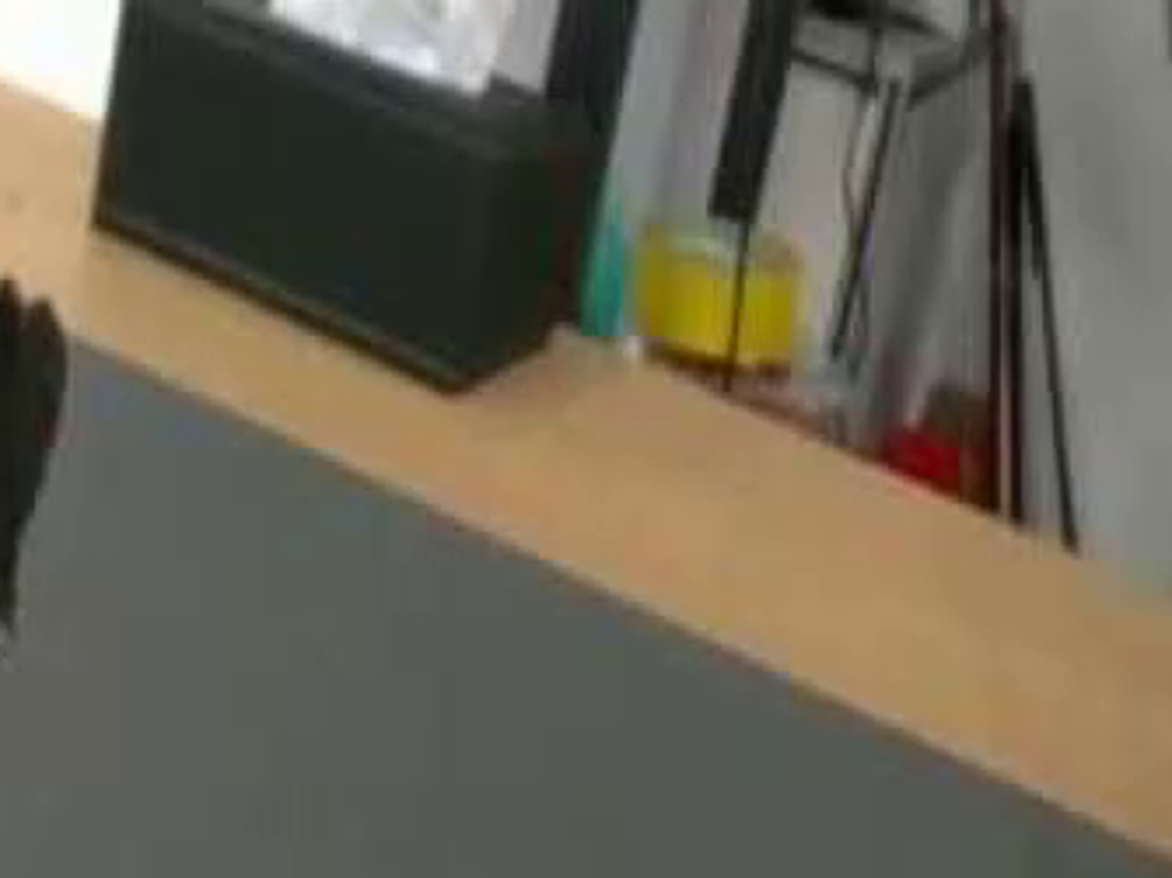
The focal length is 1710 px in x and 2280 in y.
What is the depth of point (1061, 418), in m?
3.16
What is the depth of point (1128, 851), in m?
0.58
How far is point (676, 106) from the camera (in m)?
1.37
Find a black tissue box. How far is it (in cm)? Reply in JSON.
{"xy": [372, 201], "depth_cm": 76.2}
